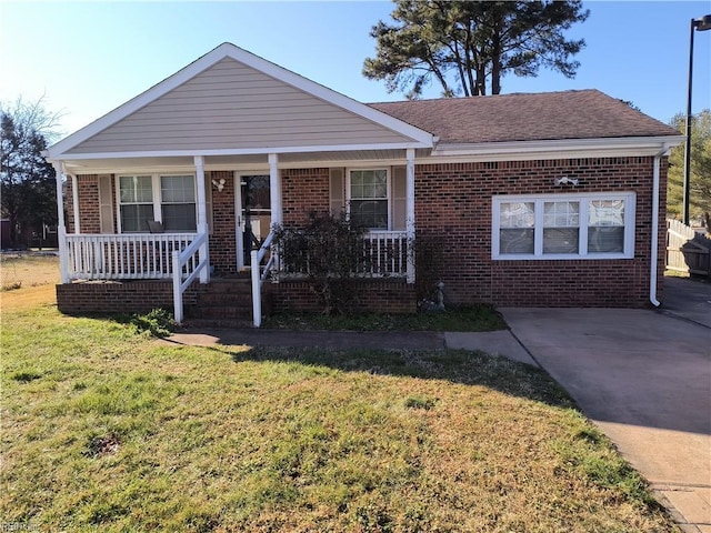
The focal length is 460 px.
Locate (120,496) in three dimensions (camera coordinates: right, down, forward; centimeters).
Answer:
(-141, 138, 276)

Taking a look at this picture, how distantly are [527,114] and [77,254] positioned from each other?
9732mm

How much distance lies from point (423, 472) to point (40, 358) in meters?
4.91

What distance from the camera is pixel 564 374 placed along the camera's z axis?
494 centimetres

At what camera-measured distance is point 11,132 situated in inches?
1435

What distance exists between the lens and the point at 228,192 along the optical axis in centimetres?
1019

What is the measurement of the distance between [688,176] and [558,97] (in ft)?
27.9

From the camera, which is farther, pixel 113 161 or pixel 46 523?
pixel 113 161

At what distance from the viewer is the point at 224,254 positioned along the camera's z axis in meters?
10.2

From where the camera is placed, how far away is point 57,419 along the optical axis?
3.82 metres

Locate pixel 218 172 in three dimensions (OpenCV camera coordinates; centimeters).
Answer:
(-302, -206, 1015)

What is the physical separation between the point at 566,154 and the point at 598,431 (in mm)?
6582

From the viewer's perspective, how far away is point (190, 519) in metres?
2.56

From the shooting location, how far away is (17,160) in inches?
1449

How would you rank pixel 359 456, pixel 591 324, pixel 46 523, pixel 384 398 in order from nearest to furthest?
pixel 46 523 < pixel 359 456 < pixel 384 398 < pixel 591 324

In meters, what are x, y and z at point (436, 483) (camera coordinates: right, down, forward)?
(0.50, 1.35, 2.88)

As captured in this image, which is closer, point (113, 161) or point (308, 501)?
point (308, 501)

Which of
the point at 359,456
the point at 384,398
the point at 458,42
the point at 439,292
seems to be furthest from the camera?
the point at 458,42

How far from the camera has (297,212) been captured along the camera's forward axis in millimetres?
9906

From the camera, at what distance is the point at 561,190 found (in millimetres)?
8891

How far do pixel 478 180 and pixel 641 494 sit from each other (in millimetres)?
7044

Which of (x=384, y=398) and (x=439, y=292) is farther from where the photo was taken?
(x=439, y=292)

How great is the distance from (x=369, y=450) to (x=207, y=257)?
238 inches
